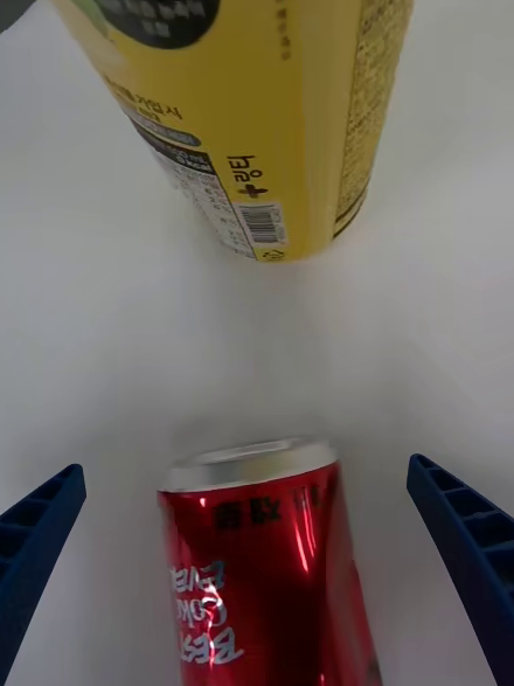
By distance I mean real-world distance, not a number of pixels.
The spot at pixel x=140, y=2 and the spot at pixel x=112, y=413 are 13.7 centimetres apart.
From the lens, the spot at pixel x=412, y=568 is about 14.8 centimetres away.
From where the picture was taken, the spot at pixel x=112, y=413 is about 16.6 centimetres away.
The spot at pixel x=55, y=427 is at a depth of 16.9 centimetres.
